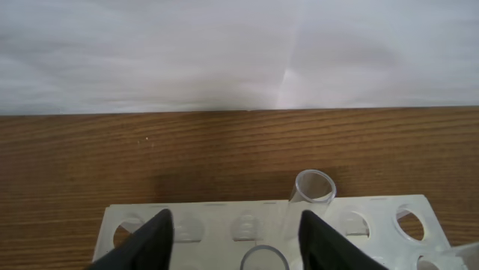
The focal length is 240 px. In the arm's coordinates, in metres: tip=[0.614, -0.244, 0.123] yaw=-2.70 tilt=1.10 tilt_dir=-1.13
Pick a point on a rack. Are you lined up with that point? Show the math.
Rack: at (224, 247)
Spot straight below the gripper: (234, 244)
Error right in the image ≈ -0.005 m
Error up in the image ≈ -0.001 m
Image right, in the arm's axes = (cos(yaw), sin(yaw)) = (cos(-2.70), sin(-2.70)) = (-0.904, -0.427)
Image up, in the arm's axes = (-sin(yaw), cos(yaw)) = (0.427, -0.904)
Move = error right × image right + error up × image up = -0.005 × (-0.904, -0.427) + (-0.001) × (0.427, -0.904) = (0.004, 0.003) m
New position = tip + move = (0.614, -0.244) + (0.004, 0.003) = (0.618, -0.241) m
Distance to move = √(0.004² + 0.003²) = 0.005 m
Lined up (within 0.02 m)? 0.005 < 0.02, so yes
